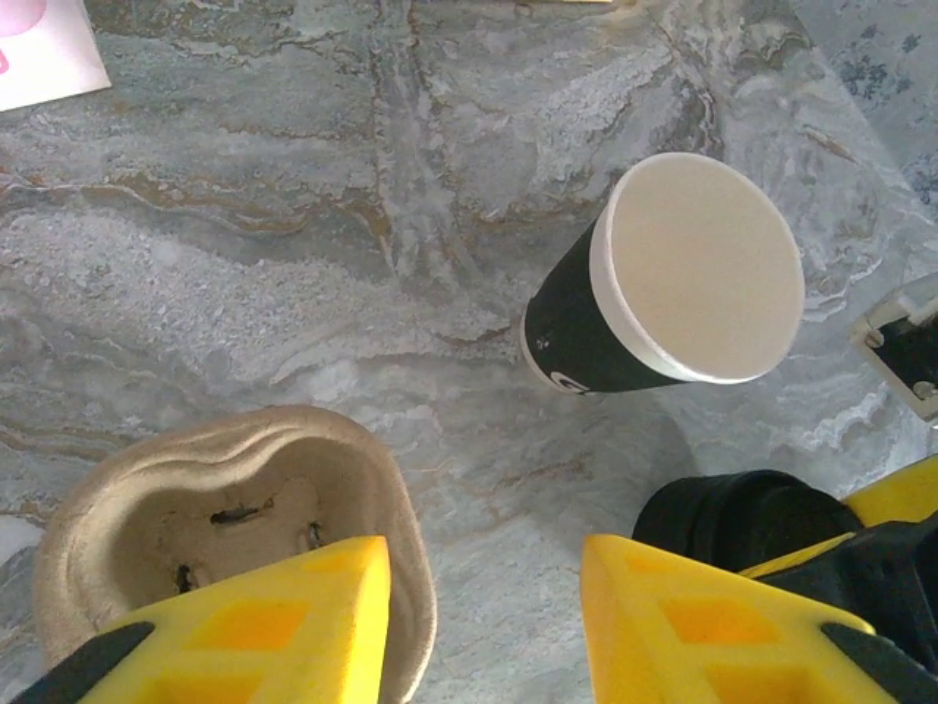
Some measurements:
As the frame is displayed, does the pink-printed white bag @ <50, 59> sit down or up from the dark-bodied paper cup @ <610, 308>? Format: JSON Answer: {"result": "up"}
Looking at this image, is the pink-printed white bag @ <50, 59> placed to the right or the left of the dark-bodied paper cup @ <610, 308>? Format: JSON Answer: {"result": "left"}
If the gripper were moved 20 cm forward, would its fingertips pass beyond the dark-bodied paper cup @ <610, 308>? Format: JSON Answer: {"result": true}
